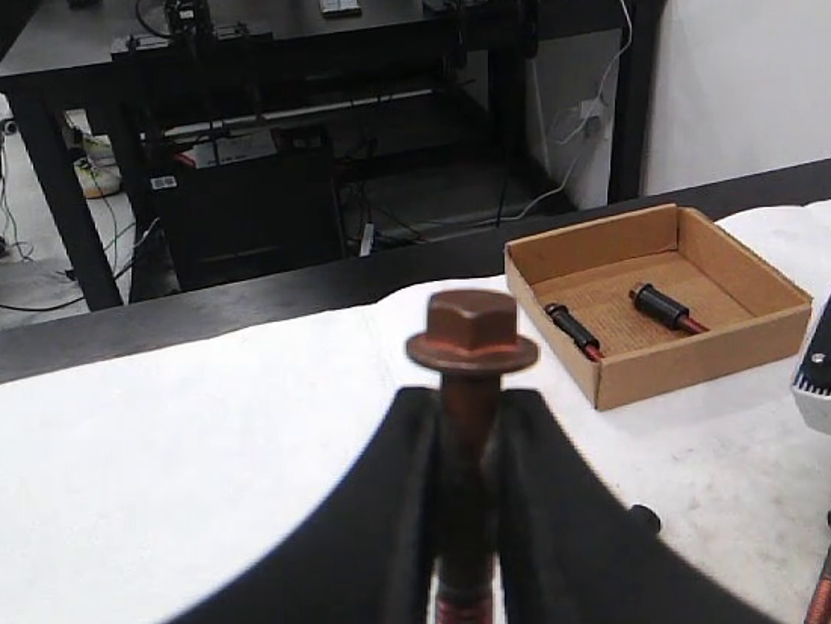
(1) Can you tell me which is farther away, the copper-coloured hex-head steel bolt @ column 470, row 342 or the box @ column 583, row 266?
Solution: the box
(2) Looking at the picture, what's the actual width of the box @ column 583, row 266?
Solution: about 168 mm
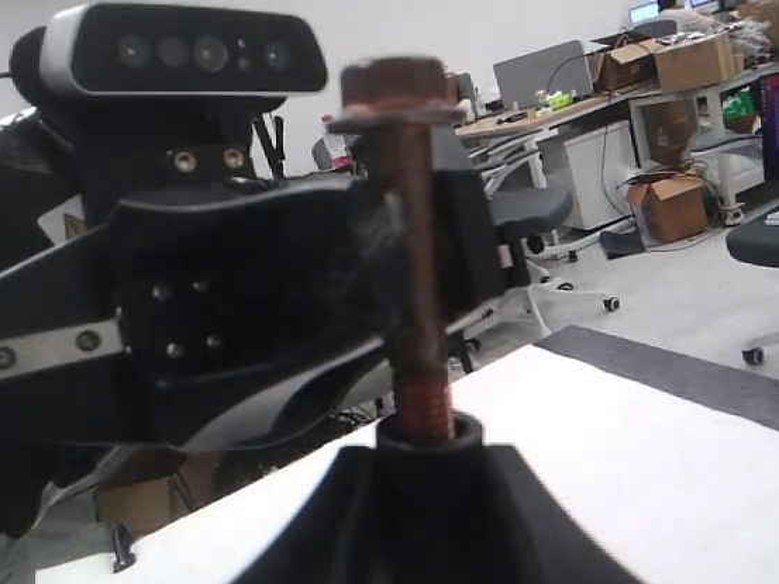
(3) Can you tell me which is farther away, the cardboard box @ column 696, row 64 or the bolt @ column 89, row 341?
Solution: the cardboard box
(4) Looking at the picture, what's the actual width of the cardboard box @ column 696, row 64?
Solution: about 205 mm
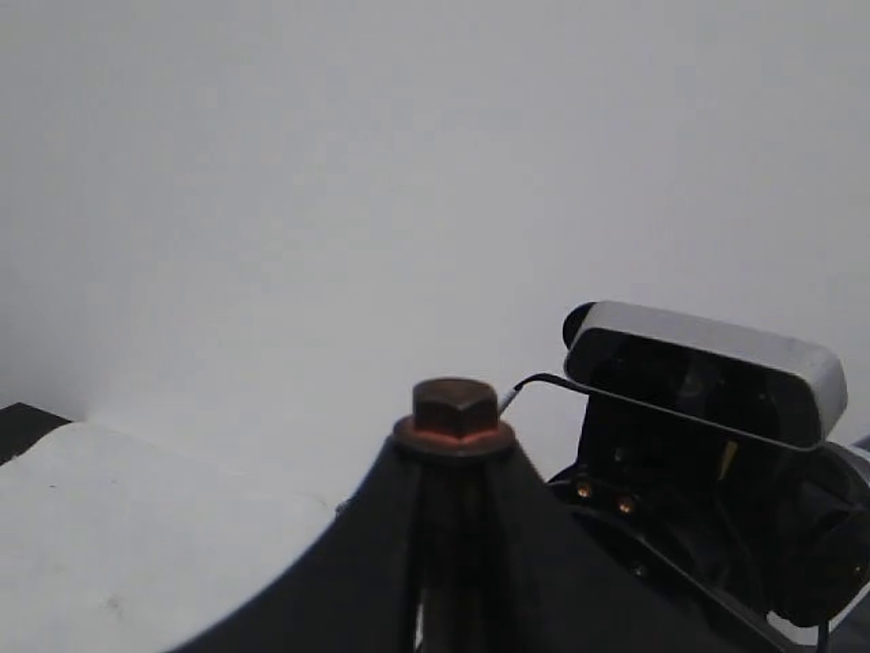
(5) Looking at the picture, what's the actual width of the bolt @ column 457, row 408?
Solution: about 13 mm
